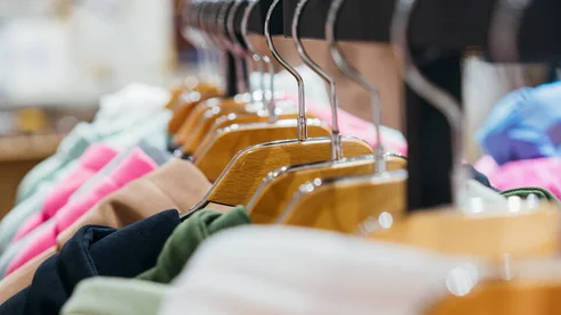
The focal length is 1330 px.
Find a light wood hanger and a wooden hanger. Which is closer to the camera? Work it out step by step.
Light wood hanger: pixel (267, 162), depth ≈ 81.7 cm
Wooden hanger: pixel (483, 232), depth ≈ 56.5 cm
Depths: 56.5 < 81.7
Answer: wooden hanger
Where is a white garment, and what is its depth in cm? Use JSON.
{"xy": [294, 308], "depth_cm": 53.0}
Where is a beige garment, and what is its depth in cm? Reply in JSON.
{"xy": [113, 214], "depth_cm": 82.1}
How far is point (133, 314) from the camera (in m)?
0.625
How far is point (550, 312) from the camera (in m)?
0.522
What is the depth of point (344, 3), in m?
0.674
